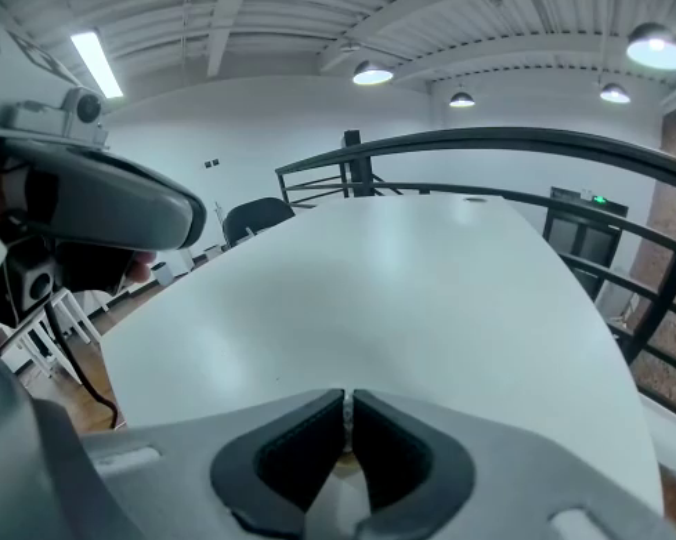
Operator: What's the camera depth reading for the table at pixel 418,304?
Robot: 18.4 cm.
Operator: The point at 165,218 is less than 3.7 cm from camera, true? Write 1 for yes and 0 for no.
Robot: 0
Operator: Using depth, how far is the point at 400,362 from the table at pixel 418,304?
Robot: 6.7 cm.
Operator: Tell me if the point at 436,113 is beyond 300 cm from the camera. Write 1 for yes and 0 for no.
Robot: 1
Operator: Give me the direct distance from the point at 165,218 to the point at 436,113.
Robot: 673.7 cm.
